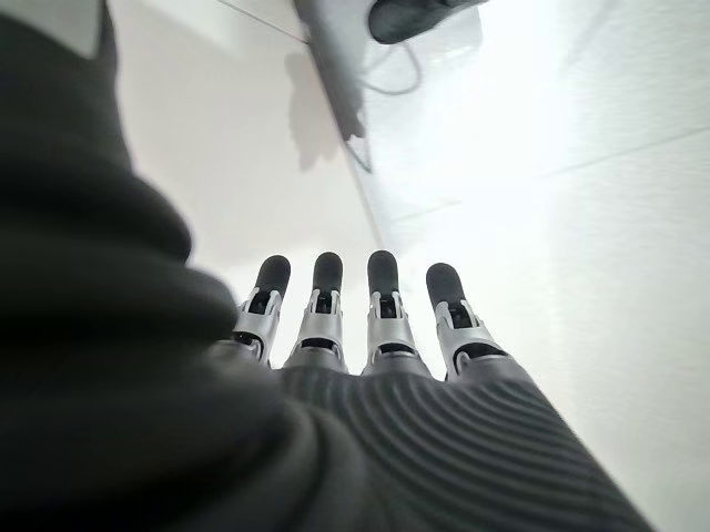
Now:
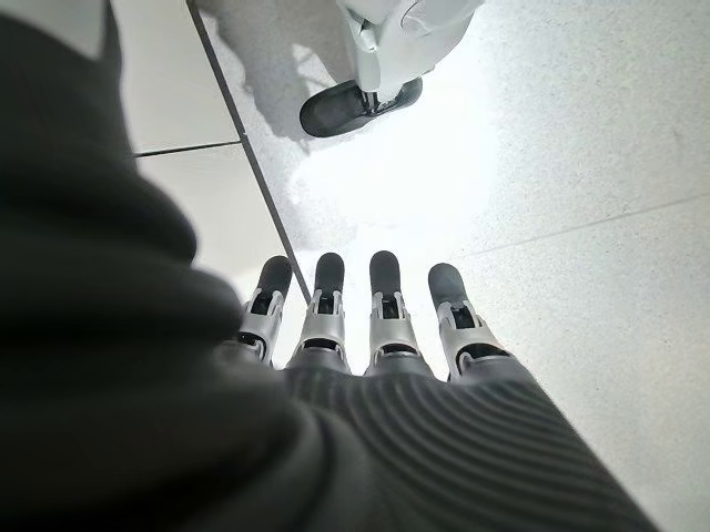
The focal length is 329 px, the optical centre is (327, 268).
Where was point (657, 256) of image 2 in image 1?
out of view
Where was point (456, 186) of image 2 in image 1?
[549, 87]
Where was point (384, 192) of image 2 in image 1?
[461, 103]
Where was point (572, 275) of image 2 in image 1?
[694, 190]
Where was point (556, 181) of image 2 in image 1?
[673, 72]
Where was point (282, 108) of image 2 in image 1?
[347, 17]
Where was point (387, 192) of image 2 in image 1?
[465, 102]
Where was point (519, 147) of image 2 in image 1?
[627, 32]
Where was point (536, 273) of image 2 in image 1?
[648, 189]
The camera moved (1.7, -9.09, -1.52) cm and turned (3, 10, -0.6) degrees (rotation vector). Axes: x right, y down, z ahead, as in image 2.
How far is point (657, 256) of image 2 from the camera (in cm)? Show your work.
Match in image 1: out of view, so can't triangulate
Depth by eye ≈ 52.7 cm
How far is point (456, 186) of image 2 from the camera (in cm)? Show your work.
Match in image 1: (549, 87)
Lens distortion: small
With the camera's turn undone = (549, 87) rotated by (-3, -10, 0.6) degrees = (471, 126)
Parallax in y = 126 − 186 = -60 px
Pixels from centre = 126 − 268 = -142 px
Depth = (focal length × move down − pixels from centre × move ahead) ÷ parallax = (329 × (-9.09) − (-142) × (-1.52)) ÷ (-60) = (-2990.61 − 215.84) ÷ (-60) = -3206.45 ÷ (-60) = 53.4 cm
